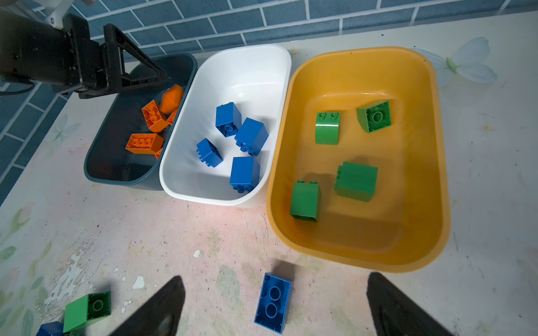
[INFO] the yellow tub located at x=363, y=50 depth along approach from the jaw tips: 22 cm.
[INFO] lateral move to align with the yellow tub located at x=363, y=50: 12 cm right.
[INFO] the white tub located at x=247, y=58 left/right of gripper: Left.
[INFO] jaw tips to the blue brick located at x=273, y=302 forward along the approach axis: 7 cm.
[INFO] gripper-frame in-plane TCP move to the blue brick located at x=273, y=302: 0 cm right and 13 cm down.
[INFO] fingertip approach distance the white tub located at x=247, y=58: 31 cm.
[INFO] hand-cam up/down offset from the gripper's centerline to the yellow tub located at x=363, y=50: 11 cm up.
